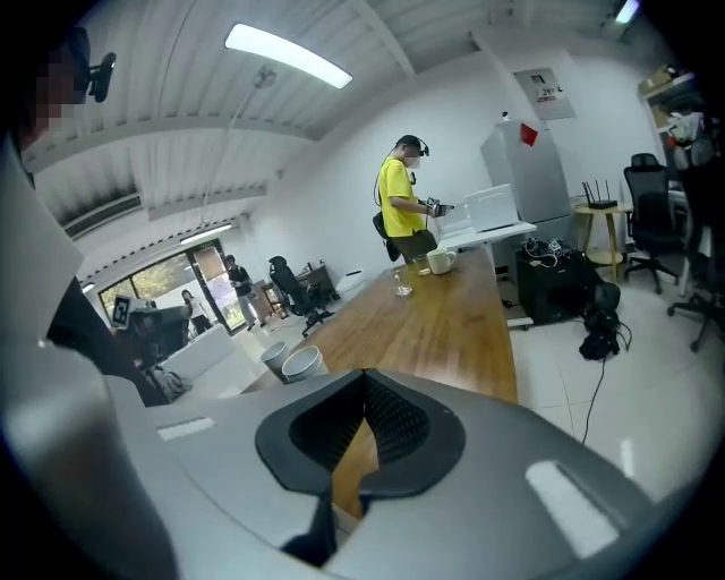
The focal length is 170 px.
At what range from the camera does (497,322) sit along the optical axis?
294 mm

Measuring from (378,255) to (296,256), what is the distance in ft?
6.56

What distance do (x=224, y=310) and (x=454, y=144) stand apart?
578.6 centimetres

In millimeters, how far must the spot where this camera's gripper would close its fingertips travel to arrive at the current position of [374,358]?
277

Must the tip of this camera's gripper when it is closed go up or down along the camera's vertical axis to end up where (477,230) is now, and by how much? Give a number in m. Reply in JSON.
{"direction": "up", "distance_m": 0.412}

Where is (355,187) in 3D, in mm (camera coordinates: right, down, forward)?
(-149, -1426, 2261)

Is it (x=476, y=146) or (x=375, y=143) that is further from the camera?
(x=375, y=143)

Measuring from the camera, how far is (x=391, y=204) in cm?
111.8

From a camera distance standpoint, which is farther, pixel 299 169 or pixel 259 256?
pixel 259 256

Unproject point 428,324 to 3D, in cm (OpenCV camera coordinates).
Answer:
(15.5, 9.5, 39.6)

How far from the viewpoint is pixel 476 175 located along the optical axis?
1461 mm

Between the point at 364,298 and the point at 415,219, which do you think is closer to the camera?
the point at 364,298

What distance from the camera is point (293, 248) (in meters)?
3.48

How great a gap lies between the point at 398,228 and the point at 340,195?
65.37 inches

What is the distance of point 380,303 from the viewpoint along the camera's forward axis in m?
0.63

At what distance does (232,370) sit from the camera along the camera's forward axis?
2.01 meters

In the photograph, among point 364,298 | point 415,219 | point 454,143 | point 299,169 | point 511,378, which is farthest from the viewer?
point 299,169

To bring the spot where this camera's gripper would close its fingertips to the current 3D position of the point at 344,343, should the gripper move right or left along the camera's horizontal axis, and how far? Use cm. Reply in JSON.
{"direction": "left", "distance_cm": 5.0}

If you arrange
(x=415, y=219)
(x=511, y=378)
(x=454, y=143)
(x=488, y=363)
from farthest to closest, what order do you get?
(x=454, y=143) > (x=415, y=219) > (x=488, y=363) > (x=511, y=378)

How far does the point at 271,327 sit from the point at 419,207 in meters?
3.48

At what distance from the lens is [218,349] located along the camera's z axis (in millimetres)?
2522

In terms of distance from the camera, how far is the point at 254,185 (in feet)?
9.61

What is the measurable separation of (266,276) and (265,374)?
483.9 centimetres

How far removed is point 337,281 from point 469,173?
268.1 cm

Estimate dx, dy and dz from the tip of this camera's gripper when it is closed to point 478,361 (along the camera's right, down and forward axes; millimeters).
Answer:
(196, 74, 133)

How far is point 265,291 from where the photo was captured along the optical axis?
14.047 feet

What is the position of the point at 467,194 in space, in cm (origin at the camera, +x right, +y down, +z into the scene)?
(114.0, -102.5, 160.3)
